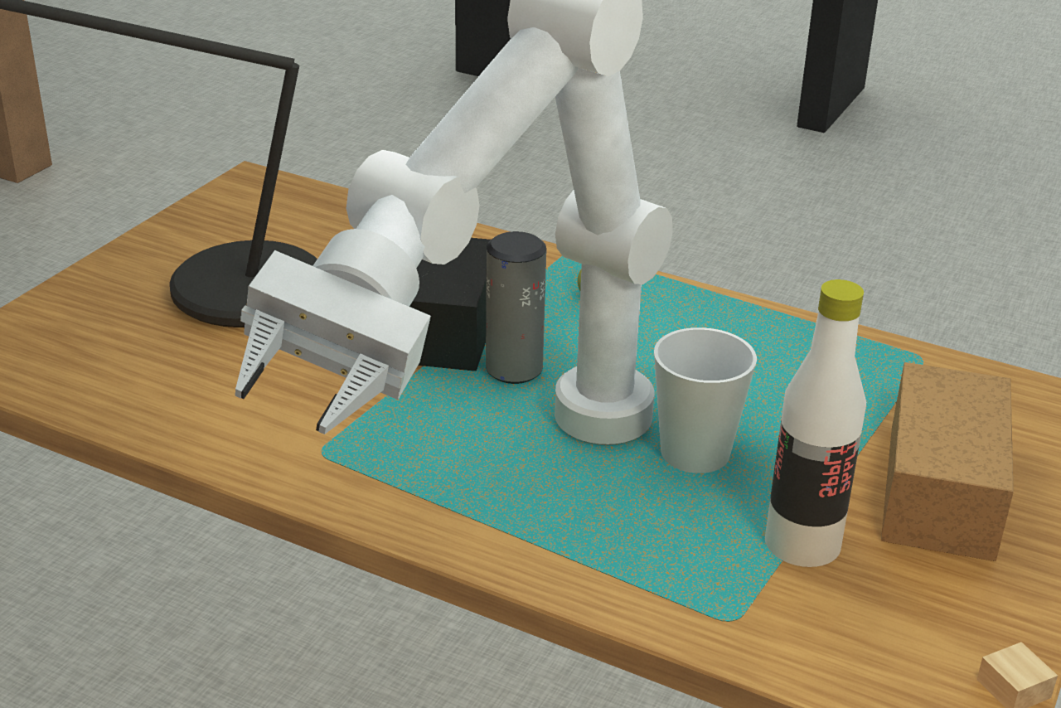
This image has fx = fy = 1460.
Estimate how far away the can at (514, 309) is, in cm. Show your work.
Physical size ≈ 14.0 cm
Edge pixels: (514, 383), (516, 231)
Apparent size = √((516 − 514)² + (383 − 231)²) = 152 px
Distance = focal length × physical size ÷ apparent size = 1460 × 14.0 ÷ 152 = 134.5 cm
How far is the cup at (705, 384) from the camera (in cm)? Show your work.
Physical size ≈ 12.1 cm
Edge pixels: (705, 328), (705, 472)
Apparent size = 472 − 328 = 144 px
Distance = focal length × physical size ÷ apparent size = 1460 × 12.1 ÷ 144 = 122.7 cm
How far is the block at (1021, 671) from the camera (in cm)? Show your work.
Physical size ≈ 4.2 cm
Edge pixels: (996, 699), (1036, 655)
Apparent size = √((1036 − 996)² + (699 − 655)²) = 59 px
Distance = focal length × physical size ÷ apparent size = 1460 × 4.2 ÷ 59 = 103.9 cm
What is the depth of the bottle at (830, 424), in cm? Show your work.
Physical size ≈ 5.8 cm
Edge pixels: (781, 416), (861, 429)
Apparent size = √((861 − 781)² + (429 − 416)²) = 81 px
Distance = focal length × physical size ÷ apparent size = 1460 × 5.8 ÷ 81 = 104.5 cm
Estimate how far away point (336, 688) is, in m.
2.22
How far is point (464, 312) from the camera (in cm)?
132.7
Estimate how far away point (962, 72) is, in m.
4.42
